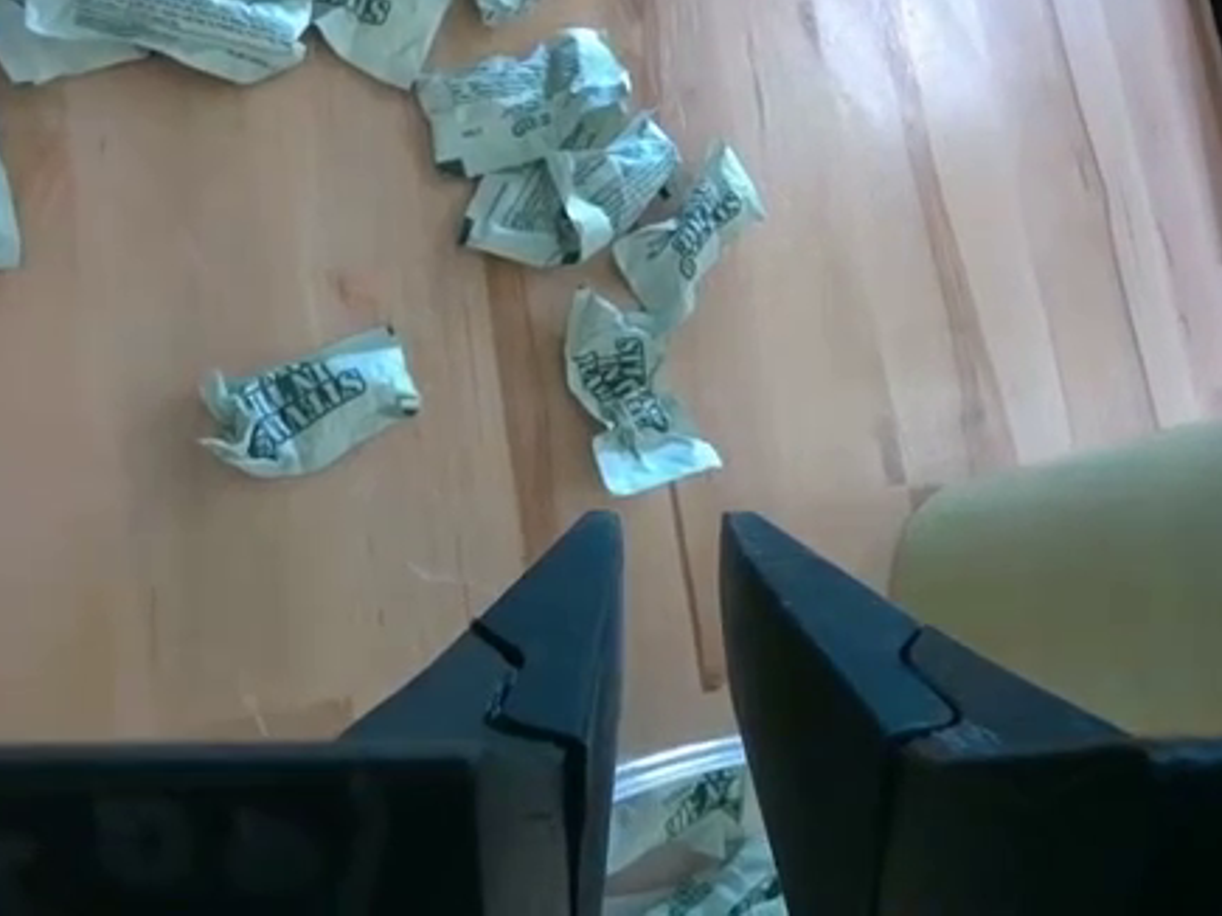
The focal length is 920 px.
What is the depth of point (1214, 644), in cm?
18.7
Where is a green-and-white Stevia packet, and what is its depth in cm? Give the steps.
Location: (650, 450)
Edge pixels: (600, 296), (666, 482)
Size in the image = √((666 - 600)² + (482 - 296)²) = 197 px
Actual size ≈ 4.8 cm
Distance from the camera = focal length · actual size / size in the image = 920 · 4.8 / 197 = 22.4 cm
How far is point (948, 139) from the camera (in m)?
0.323
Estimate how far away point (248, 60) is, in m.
0.196
